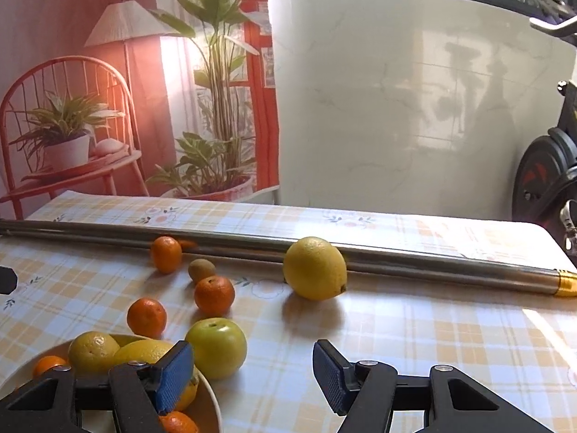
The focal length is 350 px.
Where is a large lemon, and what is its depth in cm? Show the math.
Location: (314, 267)
Endpoints: (283, 268), (346, 268)
Size in pixels = 346 − 283 = 63 px
Real size ≈ 5.8 cm
Distance = focal length × real size ÷ size in pixels = 350 × 5.8 ÷ 63 = 32.2 cm
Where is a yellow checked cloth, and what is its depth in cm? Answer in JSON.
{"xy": [534, 344], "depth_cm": 23.6}
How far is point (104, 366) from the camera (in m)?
0.227
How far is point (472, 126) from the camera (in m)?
1.098
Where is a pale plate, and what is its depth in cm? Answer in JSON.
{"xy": [203, 411], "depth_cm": 21.1}
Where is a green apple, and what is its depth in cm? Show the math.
Location: (216, 340)
Endpoints: (207, 318), (229, 375)
Size in pixels = √((229 − 207)² + (375 − 318)²) = 61 px
Real size ≈ 4.6 cm
Distance = focal length × real size ÷ size in pixels = 350 × 4.6 ÷ 61 = 26.4 cm
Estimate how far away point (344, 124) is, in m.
1.268
